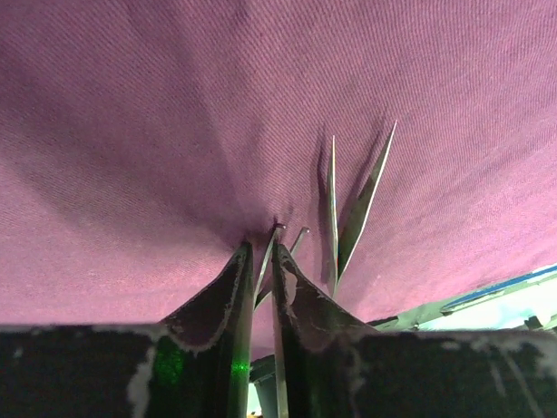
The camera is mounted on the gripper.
Query: Depth of the cloth located at x=112, y=114 from the viewer? Answer in inches. A rough figure will do. Return JSON.
Result: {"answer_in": 3}
Query: left or right for the cloth located at x=112, y=114
Return JSON.
Result: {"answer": "left"}
